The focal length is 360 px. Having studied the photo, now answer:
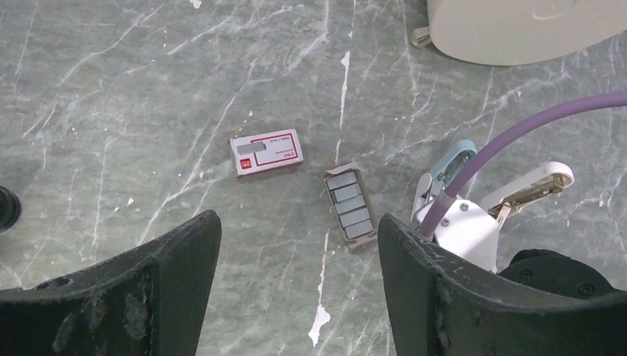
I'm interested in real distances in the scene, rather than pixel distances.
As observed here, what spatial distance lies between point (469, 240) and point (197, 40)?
0.326 meters

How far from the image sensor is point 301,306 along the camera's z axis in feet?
1.171

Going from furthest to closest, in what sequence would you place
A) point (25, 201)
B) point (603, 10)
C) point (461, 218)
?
point (603, 10)
point (25, 201)
point (461, 218)

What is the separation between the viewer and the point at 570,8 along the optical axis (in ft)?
1.195

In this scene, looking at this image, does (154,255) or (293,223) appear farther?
(293,223)

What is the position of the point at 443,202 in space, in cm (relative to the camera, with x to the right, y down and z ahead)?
(9.0, 1.7, 25.1)

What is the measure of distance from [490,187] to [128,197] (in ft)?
1.359

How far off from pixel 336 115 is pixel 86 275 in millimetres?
352

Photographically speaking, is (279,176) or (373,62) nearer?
(279,176)

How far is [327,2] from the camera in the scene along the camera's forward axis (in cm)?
44.2

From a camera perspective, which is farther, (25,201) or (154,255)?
(25,201)

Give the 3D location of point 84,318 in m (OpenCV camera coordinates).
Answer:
(-0.039, 0.024, 0.061)

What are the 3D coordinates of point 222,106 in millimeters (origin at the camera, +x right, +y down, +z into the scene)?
(-94, -74, 375)

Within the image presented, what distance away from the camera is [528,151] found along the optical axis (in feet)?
1.610

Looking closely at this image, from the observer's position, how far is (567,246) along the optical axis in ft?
1.566

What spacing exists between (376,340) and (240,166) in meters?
0.224

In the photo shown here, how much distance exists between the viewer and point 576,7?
362mm

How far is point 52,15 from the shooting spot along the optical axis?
0.344 m

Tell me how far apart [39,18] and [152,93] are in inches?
4.85

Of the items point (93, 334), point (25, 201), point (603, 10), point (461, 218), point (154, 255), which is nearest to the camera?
point (93, 334)

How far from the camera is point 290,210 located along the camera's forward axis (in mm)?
374

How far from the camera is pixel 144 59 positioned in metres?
0.361

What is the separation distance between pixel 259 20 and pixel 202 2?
63mm
